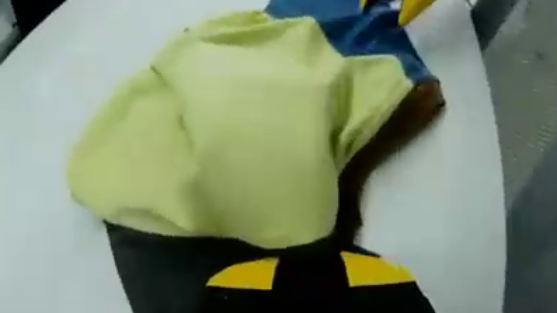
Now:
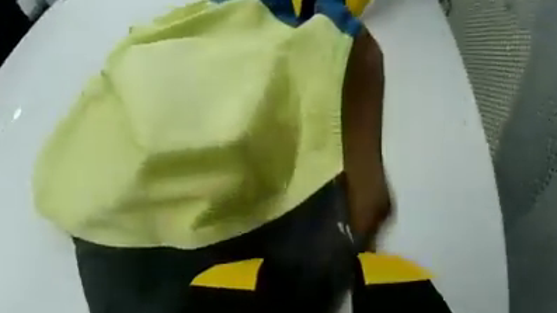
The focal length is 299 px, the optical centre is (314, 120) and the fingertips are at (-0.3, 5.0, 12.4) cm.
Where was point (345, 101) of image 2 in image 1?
[389, 135]
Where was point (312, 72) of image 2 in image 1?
[361, 103]
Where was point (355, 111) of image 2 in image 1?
[396, 145]
